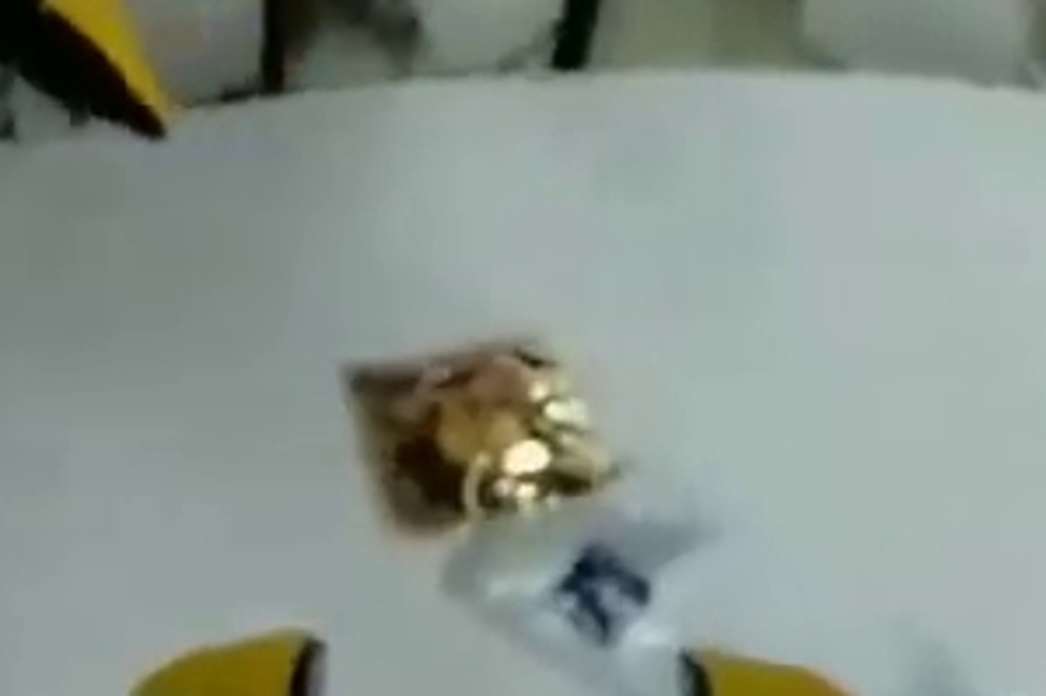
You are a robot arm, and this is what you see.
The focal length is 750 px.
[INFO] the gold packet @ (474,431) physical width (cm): 6.5
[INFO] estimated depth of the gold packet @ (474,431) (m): 0.209
